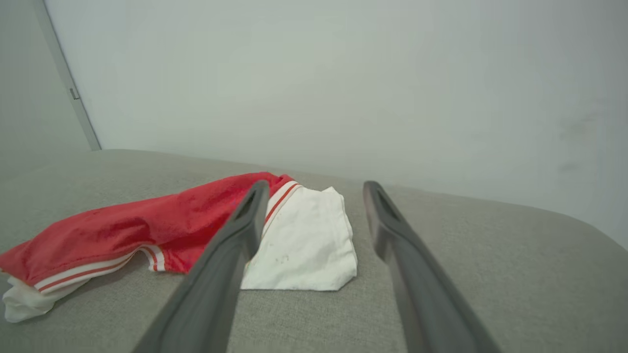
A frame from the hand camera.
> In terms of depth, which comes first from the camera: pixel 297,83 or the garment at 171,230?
The garment at 171,230, it seems.
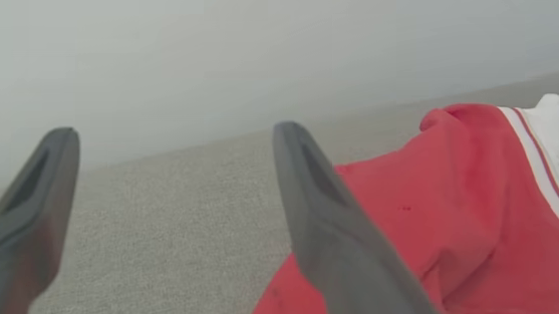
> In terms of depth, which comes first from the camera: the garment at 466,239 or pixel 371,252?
Pixel 371,252, it seems.
